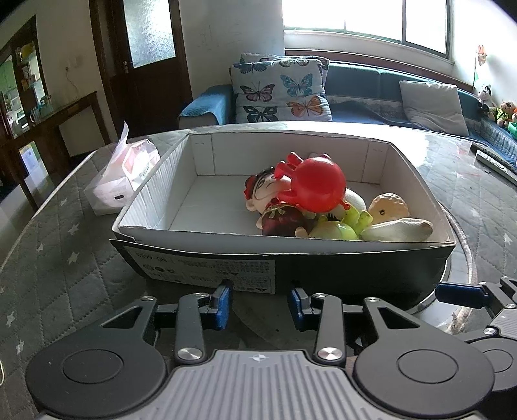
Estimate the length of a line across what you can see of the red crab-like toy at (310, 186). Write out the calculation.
Real size ≈ 4.6 cm
Opposite edges: (307, 158), (314, 212)
Apparent size = √((314 - 307)² + (212 - 158)²) = 54 px
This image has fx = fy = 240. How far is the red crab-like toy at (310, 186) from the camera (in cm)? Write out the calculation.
Distance = focal length · real size / apparent size = 240 · 4.6 / 54 = 20.4 cm
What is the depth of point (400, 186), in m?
0.248
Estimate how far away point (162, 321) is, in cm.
9.2
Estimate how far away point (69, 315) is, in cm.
18.6
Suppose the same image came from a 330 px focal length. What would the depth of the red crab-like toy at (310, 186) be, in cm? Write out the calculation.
Distance = focal length · real size / apparent size = 330 · 4.6 / 54 = 28.1 cm
